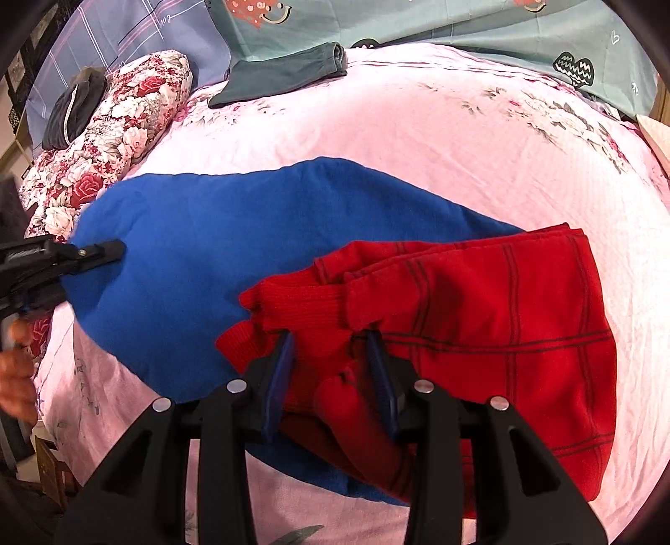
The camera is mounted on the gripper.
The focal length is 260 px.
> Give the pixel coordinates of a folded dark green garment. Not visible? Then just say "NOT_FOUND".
<284, 71>
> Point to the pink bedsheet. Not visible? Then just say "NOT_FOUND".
<418, 138>
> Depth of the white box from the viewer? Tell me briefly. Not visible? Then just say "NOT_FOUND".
NOT_FOUND
